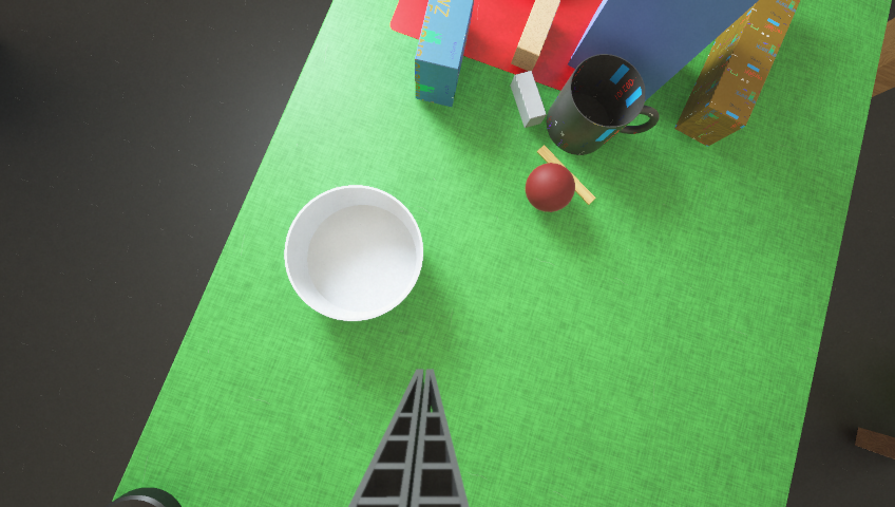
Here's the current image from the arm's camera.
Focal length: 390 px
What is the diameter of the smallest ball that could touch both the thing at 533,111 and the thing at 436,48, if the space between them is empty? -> 6.8 cm
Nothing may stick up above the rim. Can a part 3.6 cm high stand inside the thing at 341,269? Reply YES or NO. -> YES
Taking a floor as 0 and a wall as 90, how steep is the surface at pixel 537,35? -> 0 deg
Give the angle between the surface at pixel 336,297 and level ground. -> 1 deg
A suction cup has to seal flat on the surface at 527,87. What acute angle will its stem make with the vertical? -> 0 deg
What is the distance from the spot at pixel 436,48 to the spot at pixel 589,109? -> 22.0 cm
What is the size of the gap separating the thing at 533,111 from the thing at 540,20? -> 1.4 cm
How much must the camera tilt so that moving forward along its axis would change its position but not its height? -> 82 deg
